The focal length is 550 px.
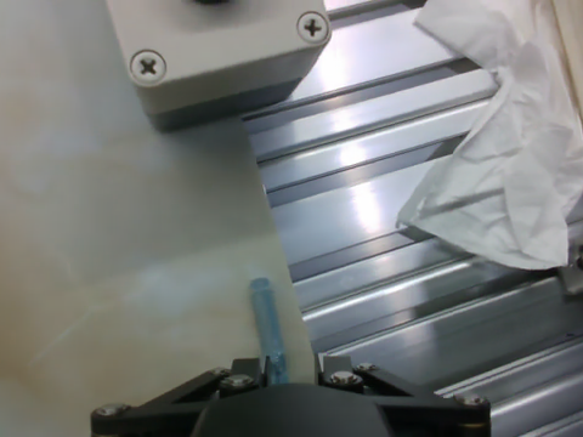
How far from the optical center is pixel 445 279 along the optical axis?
0.290m

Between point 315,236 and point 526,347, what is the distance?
13.1cm

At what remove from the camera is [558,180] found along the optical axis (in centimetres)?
28.3

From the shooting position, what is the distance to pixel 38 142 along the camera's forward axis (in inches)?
10.18

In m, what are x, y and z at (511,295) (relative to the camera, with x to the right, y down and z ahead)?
(0.119, 0.042, 0.295)

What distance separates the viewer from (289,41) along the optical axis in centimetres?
19.5

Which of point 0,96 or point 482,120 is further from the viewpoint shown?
point 482,120

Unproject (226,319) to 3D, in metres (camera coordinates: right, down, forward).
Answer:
(-0.032, 0.050, 0.270)

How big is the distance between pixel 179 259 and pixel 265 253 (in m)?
0.042

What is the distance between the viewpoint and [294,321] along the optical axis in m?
0.275

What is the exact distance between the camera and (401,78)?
28.9cm

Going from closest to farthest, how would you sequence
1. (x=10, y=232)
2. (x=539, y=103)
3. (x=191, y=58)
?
(x=191, y=58), (x=10, y=232), (x=539, y=103)

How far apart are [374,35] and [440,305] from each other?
146 millimetres

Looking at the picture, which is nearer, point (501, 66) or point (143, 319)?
point (143, 319)

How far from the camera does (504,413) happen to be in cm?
29.3

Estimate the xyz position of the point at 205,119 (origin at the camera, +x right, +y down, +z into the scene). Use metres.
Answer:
(-0.041, -0.048, 0.264)

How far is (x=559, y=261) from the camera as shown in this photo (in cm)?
28.0

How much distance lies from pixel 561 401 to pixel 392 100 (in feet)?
0.614

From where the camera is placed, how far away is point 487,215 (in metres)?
0.290

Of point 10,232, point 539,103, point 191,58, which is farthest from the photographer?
point 539,103

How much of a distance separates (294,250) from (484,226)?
0.334 ft

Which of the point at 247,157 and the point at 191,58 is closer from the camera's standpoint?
the point at 191,58

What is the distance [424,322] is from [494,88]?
132 millimetres
